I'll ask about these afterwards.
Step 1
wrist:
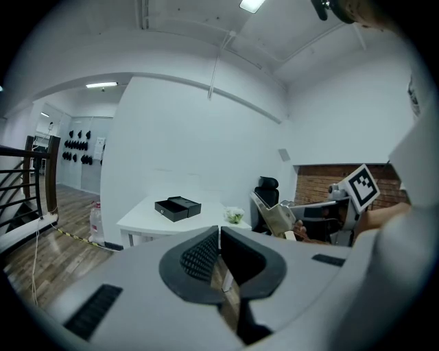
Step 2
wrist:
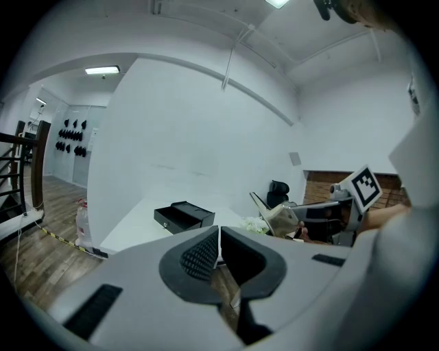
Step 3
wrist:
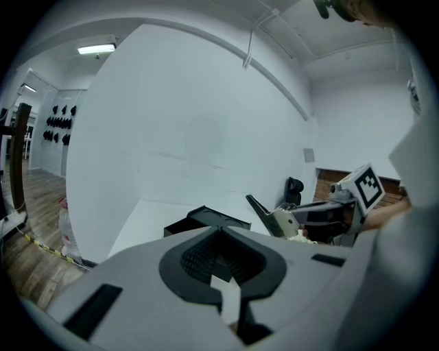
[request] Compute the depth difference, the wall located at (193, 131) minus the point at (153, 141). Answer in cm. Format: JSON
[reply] {"answer_cm": 8.9}
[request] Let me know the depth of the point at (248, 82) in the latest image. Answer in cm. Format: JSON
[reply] {"answer_cm": 72.1}
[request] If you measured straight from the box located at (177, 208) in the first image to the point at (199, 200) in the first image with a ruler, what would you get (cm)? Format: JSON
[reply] {"answer_cm": 41.8}
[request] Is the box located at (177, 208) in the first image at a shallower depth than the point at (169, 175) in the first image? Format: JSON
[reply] {"answer": true}
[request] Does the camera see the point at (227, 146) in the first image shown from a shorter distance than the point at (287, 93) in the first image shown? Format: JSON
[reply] {"answer": true}
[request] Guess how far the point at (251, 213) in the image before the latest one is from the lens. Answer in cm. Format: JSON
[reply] {"answer_cm": 118.3}
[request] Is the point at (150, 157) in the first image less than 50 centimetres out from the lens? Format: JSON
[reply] {"answer": false}
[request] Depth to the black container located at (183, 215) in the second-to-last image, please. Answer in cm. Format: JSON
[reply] {"answer_cm": 54.8}
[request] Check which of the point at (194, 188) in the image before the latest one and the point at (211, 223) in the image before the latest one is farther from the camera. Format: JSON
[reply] {"answer": "point at (194, 188) in the image before the latest one"}
